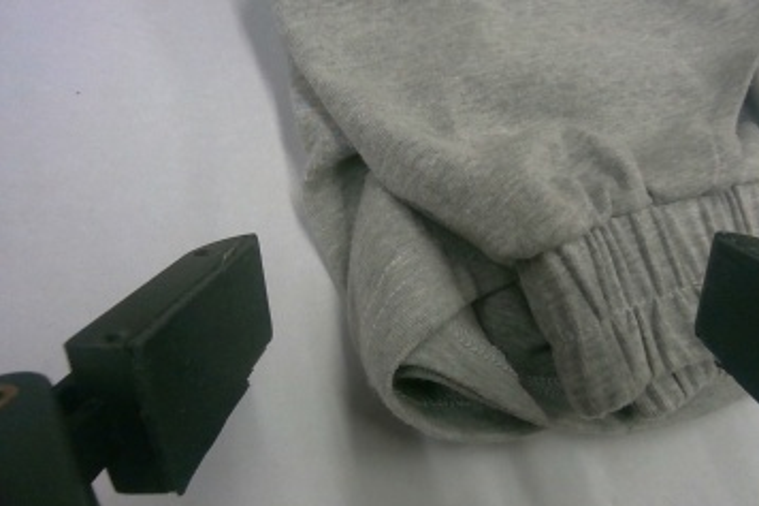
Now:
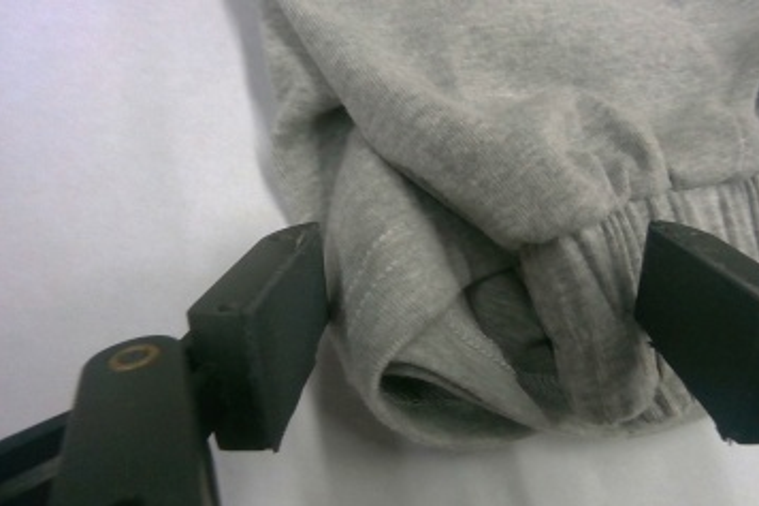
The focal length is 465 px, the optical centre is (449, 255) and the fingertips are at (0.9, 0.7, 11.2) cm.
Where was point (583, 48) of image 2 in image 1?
[569, 84]
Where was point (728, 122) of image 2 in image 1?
[705, 141]
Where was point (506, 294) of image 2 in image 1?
[511, 306]
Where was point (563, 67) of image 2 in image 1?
[553, 102]
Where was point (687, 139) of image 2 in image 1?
[666, 159]
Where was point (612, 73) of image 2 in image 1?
[600, 103]
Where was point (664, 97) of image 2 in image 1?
[651, 119]
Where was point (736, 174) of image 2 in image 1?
[713, 186]
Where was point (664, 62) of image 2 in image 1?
[649, 89]
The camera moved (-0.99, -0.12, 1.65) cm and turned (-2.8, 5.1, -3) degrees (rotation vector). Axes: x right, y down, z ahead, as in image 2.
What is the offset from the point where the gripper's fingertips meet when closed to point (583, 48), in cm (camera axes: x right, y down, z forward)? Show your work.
In image 1: (569, 84)
Lens distortion: small
Without the rotation = (569, 84) rotated by (2.8, -5.1, 3) degrees = (537, 67)
Disparity in x = 537 - 583 = -46 px
Pixels from centre = 537 - 449 = 88 px
Depth = (focal length * move right - pixels from centre * move ahead) / disparity = (465 * (-0.99) - 88 * 1.65) / (-46) = (-460.35 - 145.2) / (-46) = -605.55 / (-46) = 13.2 cm
Right of the camera = (x - centre x) * depth / focal length = (583 - 449) * 13.2 / 465 = 3.8 cm
Down from the camera = (y - centre y) * depth / focal length = (48 - 255) * 13.2 / 465 = -5.9 cm
Offset = (right, down, depth) - fingertips = (3.8, -5.9, 13.2) - (0.9, 0.7, 11.2) = (2.9, -6.6, 2.0) cm
Is that point where the fingertips would close? no
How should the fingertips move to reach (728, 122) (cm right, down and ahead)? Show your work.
In image 1: (705, 141)
Lens distortion: small
Without the rotation = (705, 141) rotated by (2.8, -5.1, 3) degrees = (662, 134)
Disparity in x = 662 - 728 = -66 px
Pixels from centre = 662 - 449 = 213 px
Depth = (focal length * move right - pixels from centre * move ahead) / disparity = (465 * (-0.99) - 213 * 1.65) / (-66) = (-460.35 - 351.45) / (-66) = -811.8 / (-66) = 12.3 cm
Right of the camera = (x - centre x) * depth / focal length = (728 - 449) * 12.3 / 465 = 7.4 cm
Down from the camera = (y - centre y) * depth / focal length = (122 - 255) * 12.3 / 465 = -3.5 cm
Offset = (right, down, depth) - fingertips = (7.4, -3.5, 12.3) - (0.9, 0.7, 11.2) = (6.5, -4.2, 1.1) cm
Is that point where the fingertips would close? no
